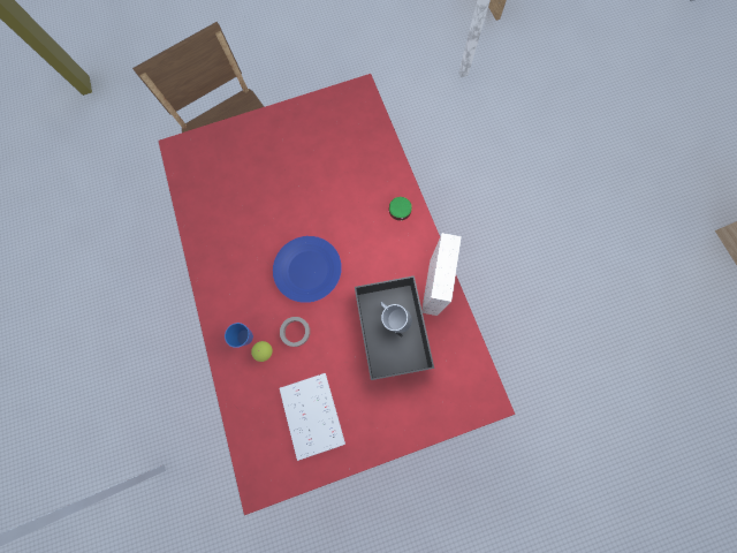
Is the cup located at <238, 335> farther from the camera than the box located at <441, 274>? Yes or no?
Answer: yes
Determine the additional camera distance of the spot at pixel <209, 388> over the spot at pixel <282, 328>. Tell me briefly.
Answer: Depth difference is 2.6 ft.
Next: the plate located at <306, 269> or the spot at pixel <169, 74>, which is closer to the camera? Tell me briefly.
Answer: Pretty sure it's the plate located at <306, 269>.
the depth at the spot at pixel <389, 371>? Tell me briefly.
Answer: I'd estimate 4.1 ft.
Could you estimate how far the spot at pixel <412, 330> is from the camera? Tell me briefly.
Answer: I'd estimate 4.2 ft.
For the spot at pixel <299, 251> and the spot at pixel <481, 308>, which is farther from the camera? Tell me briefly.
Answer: I'd go with the spot at pixel <481, 308>.
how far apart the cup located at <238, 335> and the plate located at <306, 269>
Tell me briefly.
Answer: Straight line: 1.1 ft.
